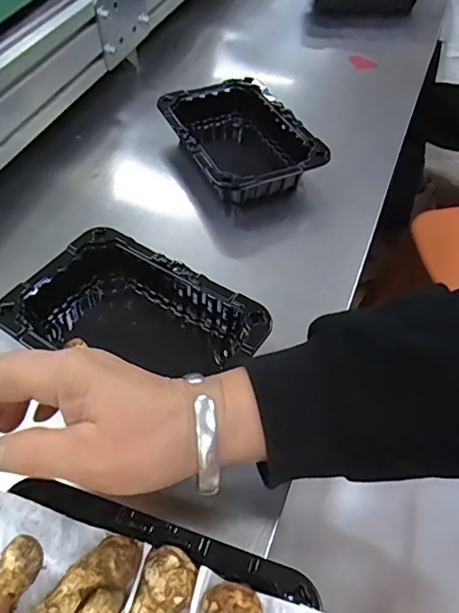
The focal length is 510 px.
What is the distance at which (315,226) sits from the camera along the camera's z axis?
0.515m

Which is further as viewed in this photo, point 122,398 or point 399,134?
point 399,134

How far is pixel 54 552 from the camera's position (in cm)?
27.8

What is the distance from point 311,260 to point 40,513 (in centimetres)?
32.3

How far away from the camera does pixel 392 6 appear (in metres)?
0.772

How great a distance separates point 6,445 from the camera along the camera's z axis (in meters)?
0.244

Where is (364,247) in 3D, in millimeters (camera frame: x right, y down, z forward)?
(131, -57, 494)

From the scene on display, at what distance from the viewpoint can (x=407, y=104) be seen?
1.926 ft

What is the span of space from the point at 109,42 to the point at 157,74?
124 mm

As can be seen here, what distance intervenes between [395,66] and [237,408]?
624 millimetres

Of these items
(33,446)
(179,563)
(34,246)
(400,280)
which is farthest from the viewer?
(400,280)

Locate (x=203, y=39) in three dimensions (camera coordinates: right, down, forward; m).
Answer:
(-0.041, -0.425, 0.803)

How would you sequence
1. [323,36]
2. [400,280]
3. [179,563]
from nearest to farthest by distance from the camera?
[179,563] < [323,36] < [400,280]

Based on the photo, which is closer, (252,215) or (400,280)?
(252,215)

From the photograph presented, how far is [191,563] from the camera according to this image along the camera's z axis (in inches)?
10.60

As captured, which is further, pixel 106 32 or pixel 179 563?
pixel 106 32

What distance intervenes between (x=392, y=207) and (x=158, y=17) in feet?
1.865

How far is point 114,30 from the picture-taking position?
1.935 ft

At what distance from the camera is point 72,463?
8.92 inches

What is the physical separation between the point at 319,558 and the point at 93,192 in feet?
1.346

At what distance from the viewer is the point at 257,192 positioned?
0.504m

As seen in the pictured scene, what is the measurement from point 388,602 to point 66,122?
0.578 meters

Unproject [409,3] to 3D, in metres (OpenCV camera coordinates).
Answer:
(0.271, -0.456, 0.766)
